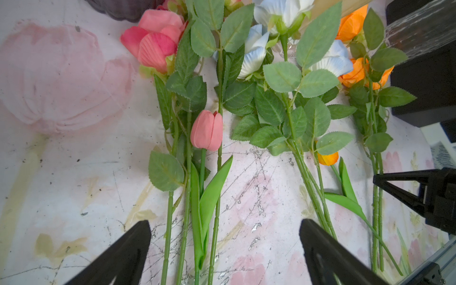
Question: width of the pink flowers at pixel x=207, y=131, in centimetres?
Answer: I'd estimate 3.5 centimetres.

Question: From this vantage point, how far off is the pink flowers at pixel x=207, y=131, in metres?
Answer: It's about 0.176 metres away.

